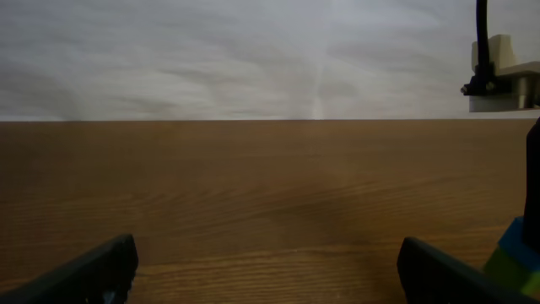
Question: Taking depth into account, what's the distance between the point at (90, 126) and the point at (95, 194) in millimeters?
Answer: 246 millimeters

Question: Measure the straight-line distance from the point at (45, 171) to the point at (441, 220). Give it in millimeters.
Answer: approx 591 millimeters

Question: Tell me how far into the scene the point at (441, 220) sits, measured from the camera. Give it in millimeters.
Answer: Roughly 384 millimeters.

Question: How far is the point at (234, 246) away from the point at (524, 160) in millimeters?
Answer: About 638 millimeters, straight-line.

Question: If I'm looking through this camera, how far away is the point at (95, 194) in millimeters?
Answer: 380 millimeters.

